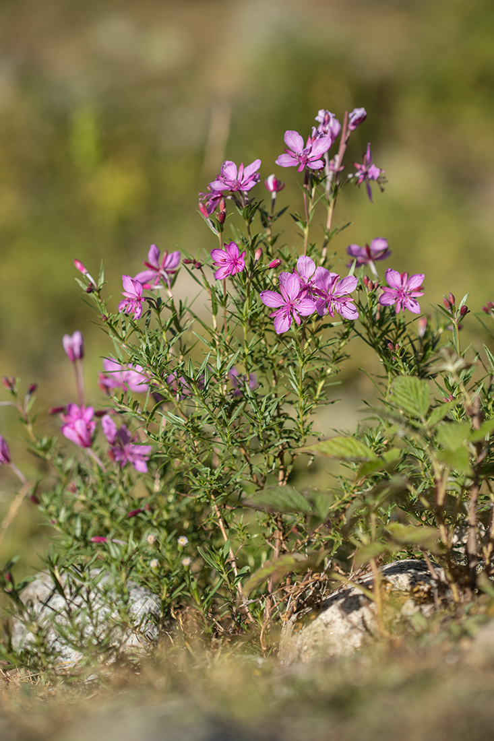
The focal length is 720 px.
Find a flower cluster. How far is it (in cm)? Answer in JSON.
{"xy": [310, 295], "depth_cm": 34.9}
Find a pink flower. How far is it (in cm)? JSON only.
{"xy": [288, 303], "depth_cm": 34.8}
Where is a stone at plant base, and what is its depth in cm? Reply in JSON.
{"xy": [359, 612], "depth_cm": 34.7}
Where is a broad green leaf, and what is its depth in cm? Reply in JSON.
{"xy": [284, 568], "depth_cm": 32.2}
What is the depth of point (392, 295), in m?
0.369
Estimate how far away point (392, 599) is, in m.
0.345
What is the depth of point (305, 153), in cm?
36.5
